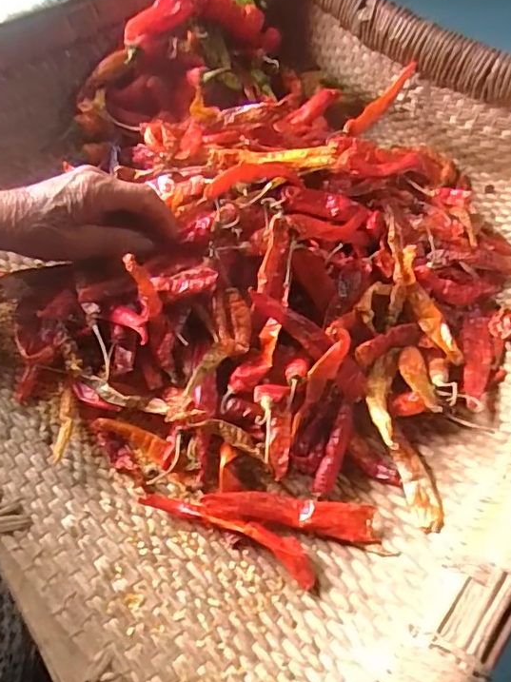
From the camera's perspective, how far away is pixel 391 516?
35.6 centimetres

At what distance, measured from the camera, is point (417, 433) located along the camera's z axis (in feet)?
1.284

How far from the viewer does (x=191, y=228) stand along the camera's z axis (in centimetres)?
39.7

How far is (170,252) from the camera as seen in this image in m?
0.398

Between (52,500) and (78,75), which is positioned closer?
(52,500)

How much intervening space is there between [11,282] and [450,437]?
33.3 cm

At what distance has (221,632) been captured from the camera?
1.046 feet

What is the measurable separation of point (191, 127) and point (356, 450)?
321mm

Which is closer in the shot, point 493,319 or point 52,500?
point 52,500

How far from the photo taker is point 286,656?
0.312 metres

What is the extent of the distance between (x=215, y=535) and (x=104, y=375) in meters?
0.132

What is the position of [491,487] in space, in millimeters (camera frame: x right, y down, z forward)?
(146, 90, 334)

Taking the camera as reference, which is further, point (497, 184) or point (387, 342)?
point (497, 184)

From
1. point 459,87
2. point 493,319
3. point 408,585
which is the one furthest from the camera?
point 459,87

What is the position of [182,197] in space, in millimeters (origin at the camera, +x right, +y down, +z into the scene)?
(-57, -113, 412)

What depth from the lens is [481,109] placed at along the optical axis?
503mm

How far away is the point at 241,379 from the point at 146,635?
6.46 inches

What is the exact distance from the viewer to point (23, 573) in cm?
31.9

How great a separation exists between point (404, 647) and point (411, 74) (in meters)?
0.485

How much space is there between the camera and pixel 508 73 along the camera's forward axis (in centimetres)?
46.5

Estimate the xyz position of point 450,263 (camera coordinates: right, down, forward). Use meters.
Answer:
(0.159, -0.063, 0.435)

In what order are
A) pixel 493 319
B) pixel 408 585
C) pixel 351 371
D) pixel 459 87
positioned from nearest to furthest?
pixel 408 585, pixel 351 371, pixel 493 319, pixel 459 87
